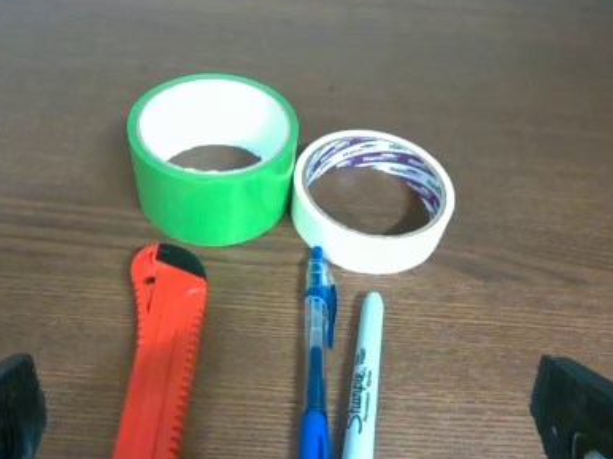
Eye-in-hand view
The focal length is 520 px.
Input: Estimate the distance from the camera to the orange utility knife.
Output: 247 millimetres.
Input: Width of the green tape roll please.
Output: 81 millimetres.
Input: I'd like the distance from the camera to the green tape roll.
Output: 258 millimetres.
